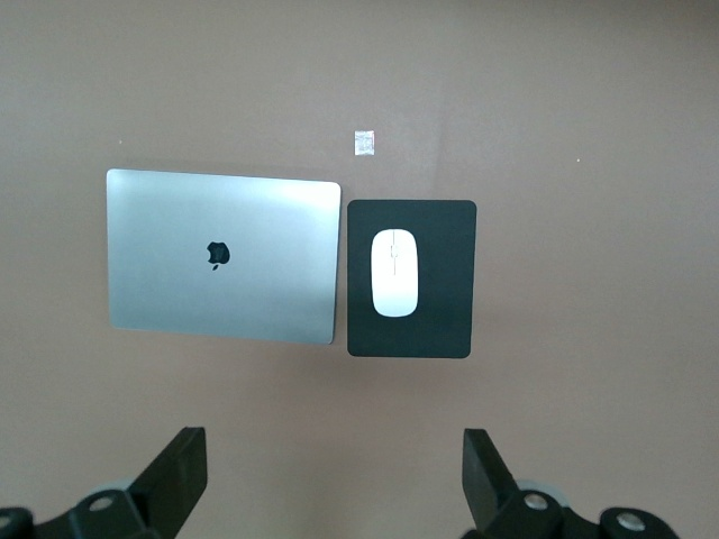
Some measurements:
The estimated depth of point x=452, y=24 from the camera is 51.6 centimeters.
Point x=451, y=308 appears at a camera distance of 56.9 centimeters.
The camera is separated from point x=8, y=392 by 61.9 centimeters.
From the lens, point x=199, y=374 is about 60.0 centimeters away.
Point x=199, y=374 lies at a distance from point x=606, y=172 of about 59.3 centimeters.
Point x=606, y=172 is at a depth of 53.5 centimeters.
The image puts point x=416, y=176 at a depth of 54.6 centimeters.
